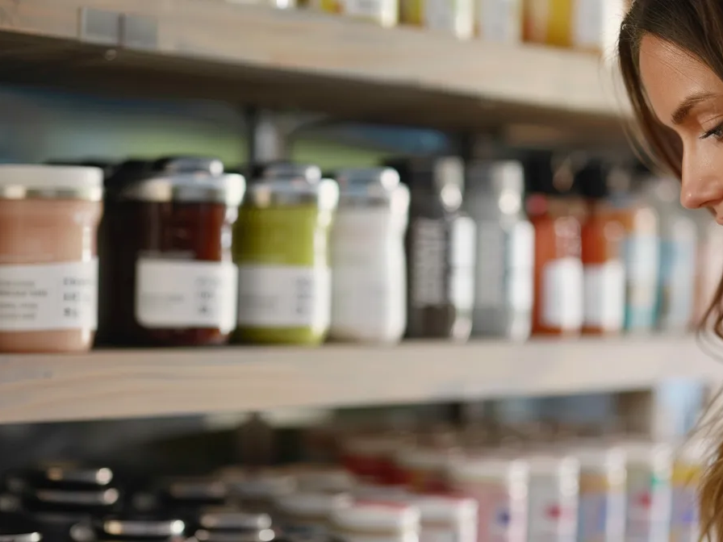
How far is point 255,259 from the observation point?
3.93 ft

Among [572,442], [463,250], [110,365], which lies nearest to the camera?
[110,365]

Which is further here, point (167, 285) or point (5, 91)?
point (5, 91)

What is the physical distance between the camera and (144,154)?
60.2 inches

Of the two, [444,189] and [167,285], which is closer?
[167,285]

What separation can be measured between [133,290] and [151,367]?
0.11 meters

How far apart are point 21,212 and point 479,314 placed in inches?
23.5

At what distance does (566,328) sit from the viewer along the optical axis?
1.52 meters

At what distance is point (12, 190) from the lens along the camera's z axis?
105 centimetres

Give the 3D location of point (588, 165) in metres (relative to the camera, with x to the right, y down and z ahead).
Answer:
(0.32, -0.15, 1.63)

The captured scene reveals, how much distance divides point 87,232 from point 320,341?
0.95ft

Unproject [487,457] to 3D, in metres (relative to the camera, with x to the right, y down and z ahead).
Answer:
(0.16, 0.23, 1.46)

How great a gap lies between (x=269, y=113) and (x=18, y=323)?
676 mm

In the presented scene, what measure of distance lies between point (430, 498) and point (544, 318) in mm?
304

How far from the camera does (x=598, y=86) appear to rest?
1.47 metres

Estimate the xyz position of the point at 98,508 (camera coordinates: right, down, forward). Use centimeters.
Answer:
(-26, 24, 120)

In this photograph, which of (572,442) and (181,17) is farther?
(572,442)

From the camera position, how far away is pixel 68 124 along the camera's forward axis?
1465 millimetres

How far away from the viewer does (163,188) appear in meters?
1.13

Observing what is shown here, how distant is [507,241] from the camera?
144 centimetres

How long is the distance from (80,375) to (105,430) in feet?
1.64

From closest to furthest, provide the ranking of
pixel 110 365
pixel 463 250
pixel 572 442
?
pixel 110 365 → pixel 463 250 → pixel 572 442

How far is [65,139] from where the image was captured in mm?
1464
